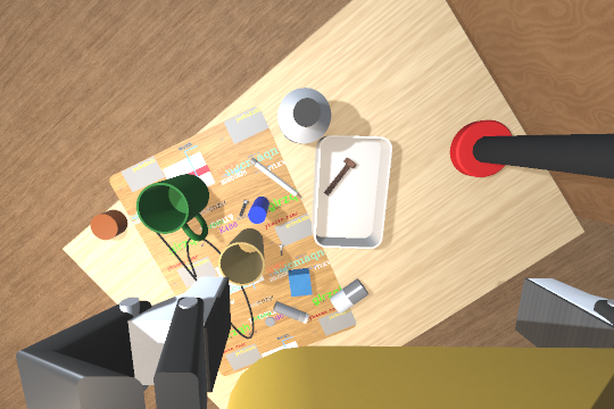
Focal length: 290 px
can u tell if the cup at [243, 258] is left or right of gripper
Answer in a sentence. The cup at [243, 258] is positioned to the gripper's left.
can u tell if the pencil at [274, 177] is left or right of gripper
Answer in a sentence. The pencil at [274, 177] is positioned to the gripper's left.
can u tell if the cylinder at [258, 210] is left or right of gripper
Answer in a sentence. The cylinder at [258, 210] is positioned to the gripper's left.
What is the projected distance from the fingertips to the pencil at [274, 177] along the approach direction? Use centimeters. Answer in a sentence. The along-axis distance from the fingertips to the pencil at [274, 177] works out to 39.2 centimeters.
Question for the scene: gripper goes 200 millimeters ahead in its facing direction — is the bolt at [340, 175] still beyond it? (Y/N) Y.
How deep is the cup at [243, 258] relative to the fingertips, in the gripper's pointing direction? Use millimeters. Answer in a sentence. Looking down the gripper's axis, the fingertips are behind the cup at [243, 258] by 374 millimeters.
